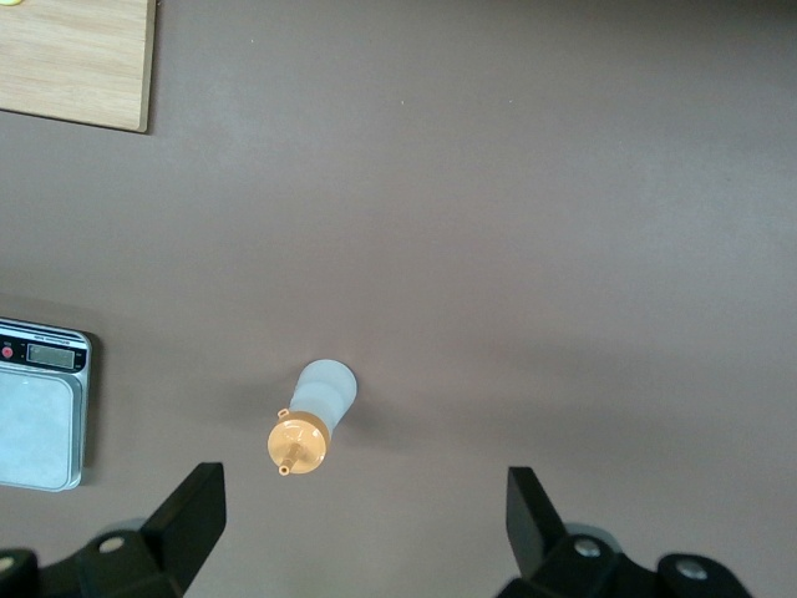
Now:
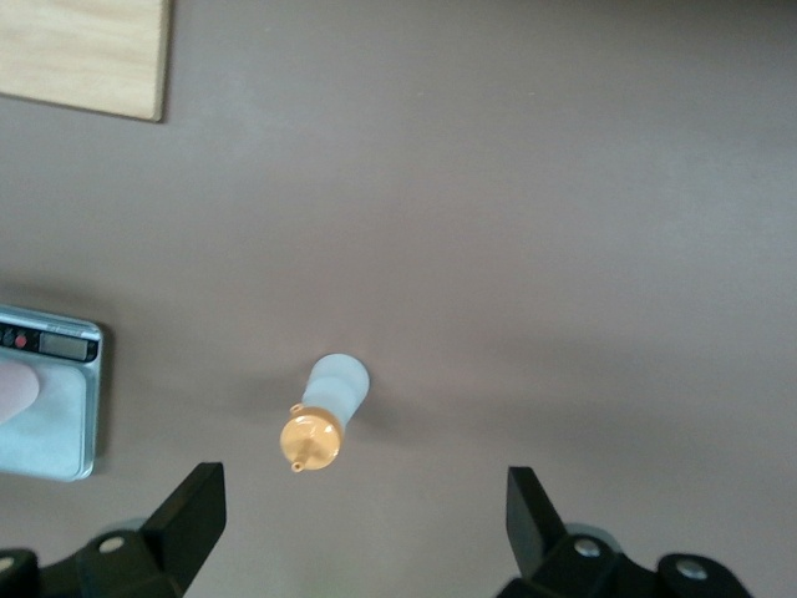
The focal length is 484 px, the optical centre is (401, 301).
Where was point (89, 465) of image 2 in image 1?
[76, 475]
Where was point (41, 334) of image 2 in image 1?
[28, 344]
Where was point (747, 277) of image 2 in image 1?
[725, 277]
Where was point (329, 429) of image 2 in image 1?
[316, 433]
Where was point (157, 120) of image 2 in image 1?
[143, 131]
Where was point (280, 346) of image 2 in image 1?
[268, 353]
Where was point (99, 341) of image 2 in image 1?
[86, 351]
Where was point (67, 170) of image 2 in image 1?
[54, 180]
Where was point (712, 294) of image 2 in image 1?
[692, 295]
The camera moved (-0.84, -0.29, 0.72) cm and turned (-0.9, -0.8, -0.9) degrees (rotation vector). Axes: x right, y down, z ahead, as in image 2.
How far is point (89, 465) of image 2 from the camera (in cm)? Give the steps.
Match in image 1: (76, 475)
Lens distortion: small
With the camera's turn undone = (76, 475) rotated by (0.9, 0.8, 0.9) degrees = (85, 460)
Parallax in y = 460 − 465 = -5 px, too small to triangulate
Depth by eye ≈ 58.2 cm
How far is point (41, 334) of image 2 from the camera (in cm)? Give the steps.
Match in image 1: (28, 344)
Lens distortion: small
With the camera's turn undone = (28, 344) rotated by (0.9, 0.8, 0.9) degrees = (39, 330)
Parallax in y = 330 − 334 = -4 px, too small to triangulate
Depth by eye ≈ 56.0 cm
